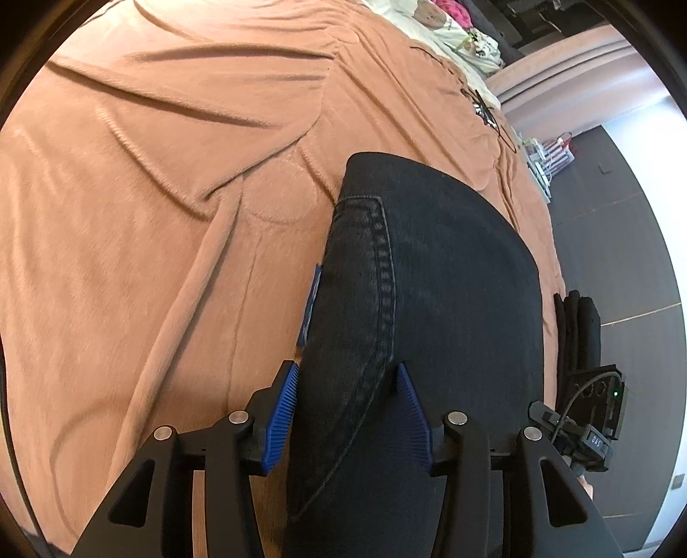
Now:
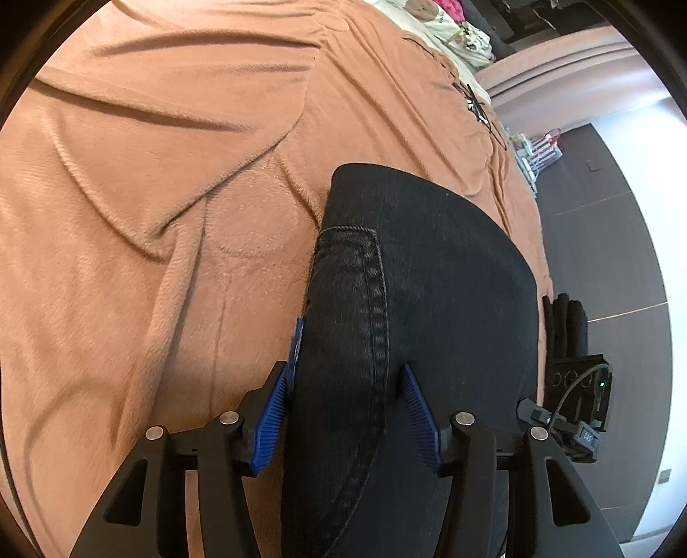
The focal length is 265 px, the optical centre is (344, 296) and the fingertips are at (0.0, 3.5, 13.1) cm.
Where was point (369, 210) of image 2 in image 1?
[377, 185]
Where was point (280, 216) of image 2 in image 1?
[302, 194]
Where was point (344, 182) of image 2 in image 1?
[356, 166]
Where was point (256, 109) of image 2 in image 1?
[281, 111]
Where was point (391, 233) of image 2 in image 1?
[394, 200]
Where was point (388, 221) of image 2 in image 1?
[392, 191]
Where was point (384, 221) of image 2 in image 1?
[388, 192]
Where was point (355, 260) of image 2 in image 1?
[364, 218]
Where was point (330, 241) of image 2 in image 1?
[344, 207]
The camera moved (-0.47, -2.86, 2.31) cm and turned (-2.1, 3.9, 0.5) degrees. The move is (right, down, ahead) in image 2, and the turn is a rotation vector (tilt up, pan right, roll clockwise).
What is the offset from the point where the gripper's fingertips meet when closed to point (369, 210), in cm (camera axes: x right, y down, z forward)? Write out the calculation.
Match in image 1: (377, 185)
Lens distortion: too large to triangulate
Estimated depth ≈ 12.7 cm
Right of the camera ≈ 1.3 cm
Down from the camera ≈ -4.3 cm
From the fingertips = (right, down, depth) - fingertips = (1.3, -4.3, 12.7) - (0.0, 3.5, 13.1) = (1.3, -7.8, -0.4) cm
Between the fingers? no
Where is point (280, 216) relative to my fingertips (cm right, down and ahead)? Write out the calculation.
Match in image 1: (302, 194)
Lens distortion: too large to triangulate
Estimated depth ≈ 12.6 cm
Right of the camera ≈ -3.2 cm
Down from the camera ≈ -4.0 cm
From the fingertips = (right, down, depth) - fingertips = (-3.2, -4.0, 12.6) - (0.0, 3.5, 13.1) = (-3.2, -7.5, -0.5) cm
Between the fingers? no
